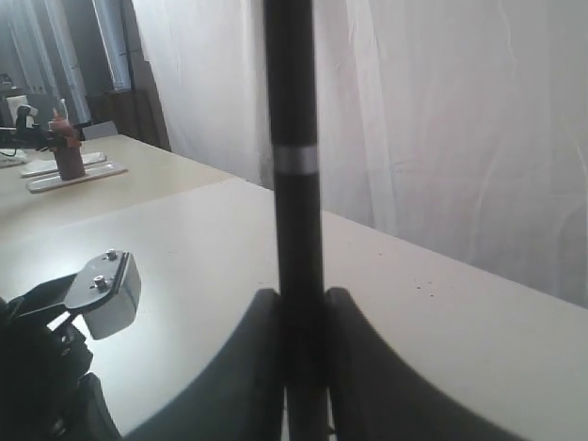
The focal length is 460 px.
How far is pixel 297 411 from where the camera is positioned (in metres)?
0.105

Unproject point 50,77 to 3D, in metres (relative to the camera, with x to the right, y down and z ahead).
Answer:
(-1.988, -1.169, 3.773)

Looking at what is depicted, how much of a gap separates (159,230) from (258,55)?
51.9 centimetres

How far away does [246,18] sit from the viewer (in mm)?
1099

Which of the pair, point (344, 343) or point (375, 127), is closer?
point (344, 343)

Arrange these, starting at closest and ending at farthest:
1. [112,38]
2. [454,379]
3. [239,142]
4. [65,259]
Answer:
[454,379]
[65,259]
[239,142]
[112,38]

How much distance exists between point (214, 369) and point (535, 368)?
1.220ft

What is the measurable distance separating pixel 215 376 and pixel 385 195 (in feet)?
2.485

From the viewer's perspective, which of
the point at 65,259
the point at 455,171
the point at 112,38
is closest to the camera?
the point at 455,171

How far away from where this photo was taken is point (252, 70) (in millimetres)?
1150

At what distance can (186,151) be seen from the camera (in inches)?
74.45

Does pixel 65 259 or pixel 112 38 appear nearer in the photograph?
pixel 65 259

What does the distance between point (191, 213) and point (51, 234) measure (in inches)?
10.73

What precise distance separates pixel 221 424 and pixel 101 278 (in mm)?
230

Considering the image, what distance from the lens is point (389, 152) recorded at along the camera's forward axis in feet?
2.533

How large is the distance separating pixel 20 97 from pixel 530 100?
214.5cm

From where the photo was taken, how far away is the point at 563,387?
35.5cm

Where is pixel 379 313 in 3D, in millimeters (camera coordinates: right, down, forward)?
(88, 95, 481)

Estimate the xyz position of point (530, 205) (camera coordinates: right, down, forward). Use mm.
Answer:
(289, -19, 572)

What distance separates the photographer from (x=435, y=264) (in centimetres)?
56.7

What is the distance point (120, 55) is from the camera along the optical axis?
289.8 cm

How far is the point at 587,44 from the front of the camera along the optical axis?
459 millimetres
